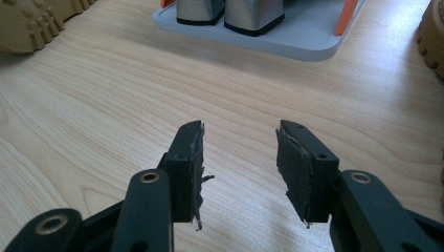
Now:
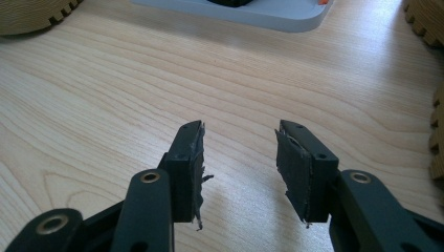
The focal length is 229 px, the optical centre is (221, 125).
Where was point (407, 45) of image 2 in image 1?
[420, 77]
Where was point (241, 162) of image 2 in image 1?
[262, 186]
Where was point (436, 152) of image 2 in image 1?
out of view
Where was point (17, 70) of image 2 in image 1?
[56, 91]
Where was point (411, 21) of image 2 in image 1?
[423, 53]
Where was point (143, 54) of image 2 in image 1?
[170, 78]
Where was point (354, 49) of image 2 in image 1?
[368, 80]
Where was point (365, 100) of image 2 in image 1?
[379, 130]
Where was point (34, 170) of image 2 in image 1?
[74, 186]
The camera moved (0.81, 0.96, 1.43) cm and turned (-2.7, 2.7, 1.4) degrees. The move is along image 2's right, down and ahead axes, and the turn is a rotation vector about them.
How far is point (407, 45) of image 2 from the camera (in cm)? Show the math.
In image 1: (420, 77)
Lens distortion: small
Without the rotation = (420, 77) rotated by (2.7, -2.7, -1.4) degrees = (403, 63)
Parallax in y = 63 - 45 = 18 px
Pixels from centre = 63 - 125 = -62 px
Depth = (focal length × move down - pixels from centre × move ahead) / parallax = (229 × 0.96 - (-62) × 1.43) / 18 = (219.84 - (-88.66)) / 18 = 308.5 / 18 = 17.1 cm
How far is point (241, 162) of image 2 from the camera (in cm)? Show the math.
In image 1: (262, 186)
Lens distortion: small
Without the rotation = (262, 186) rotated by (2.7, -2.7, -1.4) degrees = (252, 173)
Parallax in x = 252 - 241 = 11 px
Pixels from centre = 252 - 221 = 31 px
Depth = (focal length × move right - pixels from centre × move ahead) / parallax = (229 × 0.81 - 31 × 1.43) / 11 = (185.49 - 44.33) / 11 = 141.16 / 11 = 12.8 cm
